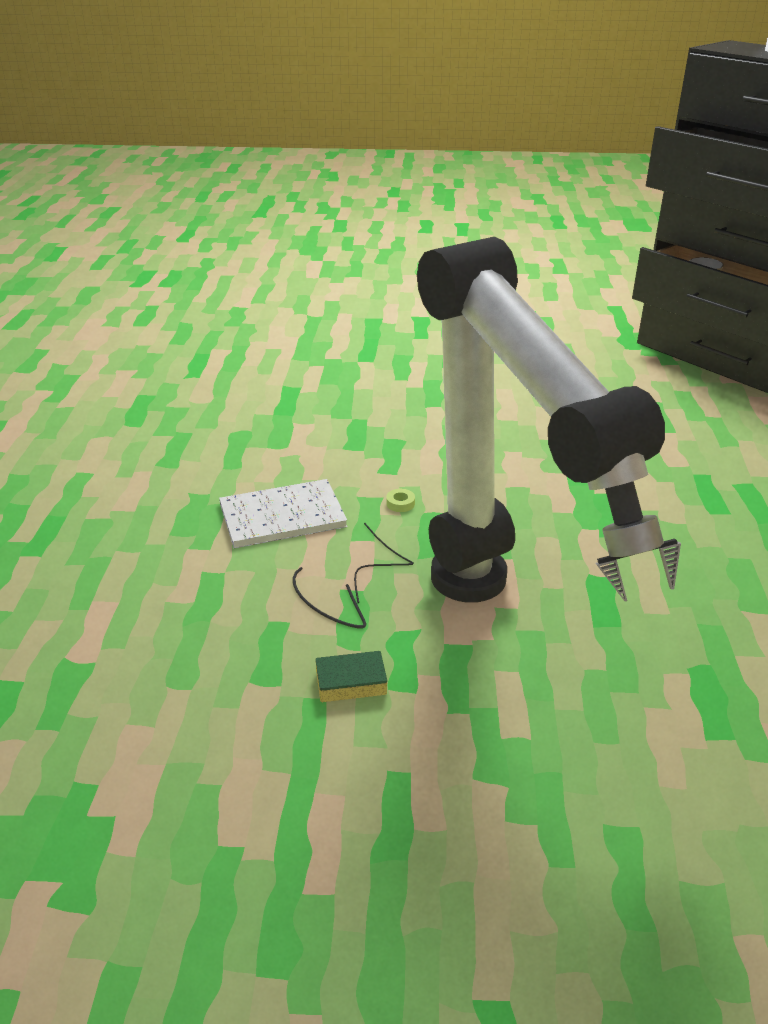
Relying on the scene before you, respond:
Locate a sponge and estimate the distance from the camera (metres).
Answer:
(351,676), 1.475 metres

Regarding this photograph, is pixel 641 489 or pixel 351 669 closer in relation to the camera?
pixel 351 669

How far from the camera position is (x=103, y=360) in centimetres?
249.4

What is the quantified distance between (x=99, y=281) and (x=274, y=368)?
0.90m

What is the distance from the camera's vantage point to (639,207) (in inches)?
142.97

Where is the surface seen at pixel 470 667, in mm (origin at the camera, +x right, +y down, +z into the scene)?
(147, 264, 1539)

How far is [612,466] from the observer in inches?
48.41

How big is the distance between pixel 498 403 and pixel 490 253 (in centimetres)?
91.6

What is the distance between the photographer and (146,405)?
2286 mm

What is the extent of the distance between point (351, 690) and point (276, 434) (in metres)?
0.87

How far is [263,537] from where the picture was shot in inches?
71.48

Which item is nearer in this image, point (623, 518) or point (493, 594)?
point (623, 518)

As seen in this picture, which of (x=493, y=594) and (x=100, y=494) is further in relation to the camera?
(x=100, y=494)

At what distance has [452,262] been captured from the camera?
1369 millimetres

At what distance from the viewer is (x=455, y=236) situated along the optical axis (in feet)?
10.96

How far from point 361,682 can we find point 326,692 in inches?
2.30

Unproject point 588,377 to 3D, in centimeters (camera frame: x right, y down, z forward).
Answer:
(28.8, -19.0, 127.5)

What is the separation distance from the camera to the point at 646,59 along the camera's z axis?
4.09 metres
